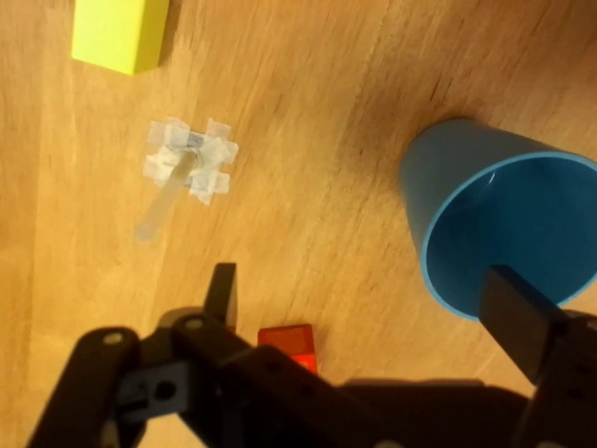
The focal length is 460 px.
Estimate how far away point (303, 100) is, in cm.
23.5
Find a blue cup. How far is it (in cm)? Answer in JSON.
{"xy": [514, 204], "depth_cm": 23.3}
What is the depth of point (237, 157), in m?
0.250
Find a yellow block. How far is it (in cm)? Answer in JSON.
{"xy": [119, 25], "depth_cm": 19.1}
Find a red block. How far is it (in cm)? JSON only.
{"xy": [290, 338], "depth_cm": 29.6}
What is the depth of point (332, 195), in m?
0.261
